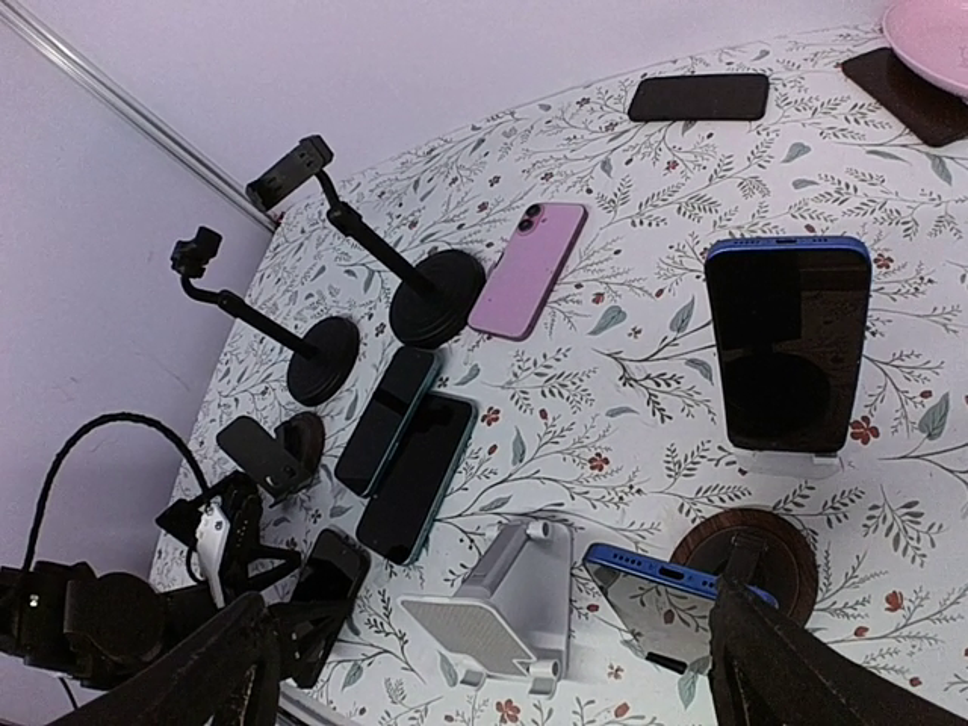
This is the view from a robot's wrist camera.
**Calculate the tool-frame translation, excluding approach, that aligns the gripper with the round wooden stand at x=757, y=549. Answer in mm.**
You'd move 146 mm right and 109 mm down.

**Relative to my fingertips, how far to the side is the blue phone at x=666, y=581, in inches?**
Maybe 2.2 in right.

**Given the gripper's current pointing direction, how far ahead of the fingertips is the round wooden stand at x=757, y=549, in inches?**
4.4 in more.

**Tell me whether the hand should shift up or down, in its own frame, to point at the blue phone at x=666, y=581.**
Shift down.

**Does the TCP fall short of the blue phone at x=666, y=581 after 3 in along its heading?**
no

